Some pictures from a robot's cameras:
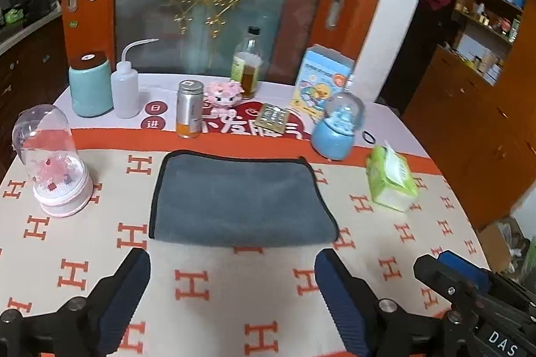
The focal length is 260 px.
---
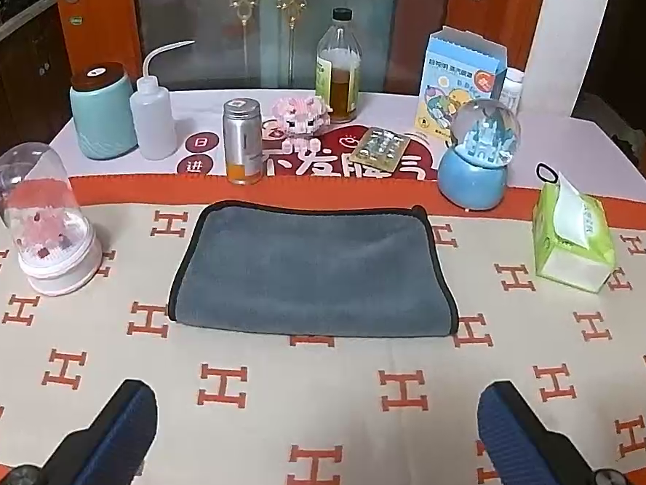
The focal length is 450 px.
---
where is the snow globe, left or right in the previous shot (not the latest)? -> left
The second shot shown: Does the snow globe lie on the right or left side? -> right
